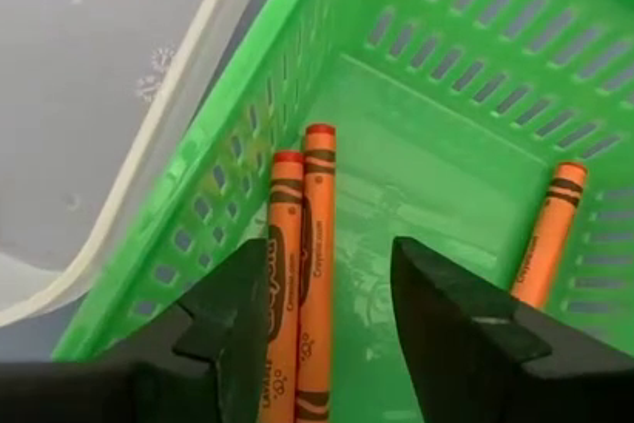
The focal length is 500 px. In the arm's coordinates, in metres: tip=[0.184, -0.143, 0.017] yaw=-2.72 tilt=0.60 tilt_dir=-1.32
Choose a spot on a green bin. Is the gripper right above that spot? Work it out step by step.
Green bin: at (489, 107)
Where the gripper would land: (323, 274)
Gap right in the picture ≈ 0.050 m
Gap up in the picture ≈ 0.048 m
Picture right, in the arm's axes = (cos(yaw), sin(yaw)) = (cos(-2.72), sin(-2.72)) = (-0.912, -0.409)
Picture up, in the arm's axes = (-sin(yaw), cos(yaw)) = (0.409, -0.912)
Move = gap right * picture right + gap up * picture up = 0.050 * (-0.912, -0.409) + 0.048 * (0.409, -0.912) = (-0.026, -0.064) m
Goal = tip + move = (0.184, -0.143) + (-0.026, -0.064) = (0.158, -0.207) m
Length of the move = sqrt((-0.026)^2 + (-0.064)^2) = 0.069 m
Lined up (within 0.02 m)? 0.069 >= 0.02, so no
